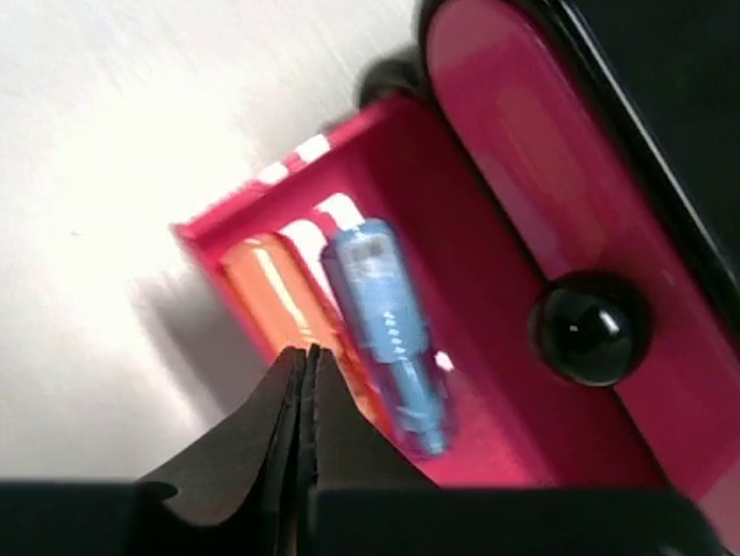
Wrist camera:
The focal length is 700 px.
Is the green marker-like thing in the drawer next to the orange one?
It's blue, not green.

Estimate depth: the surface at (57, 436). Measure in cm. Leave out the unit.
27.3

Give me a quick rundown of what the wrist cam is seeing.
A dark gripper is over a pinkish-red drawer or tray holding an orange item and a blue marker-like item side by side. A shiny black ball-shaped knob sits to the right on a red panel with black trim. The surface on the left is pale with a bright glare.

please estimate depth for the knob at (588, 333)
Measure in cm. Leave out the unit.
17.4

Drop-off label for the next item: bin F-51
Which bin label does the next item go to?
The next item goes to bin F-51.

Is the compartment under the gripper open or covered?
Open at the top.

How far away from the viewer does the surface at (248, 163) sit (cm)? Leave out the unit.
31.4

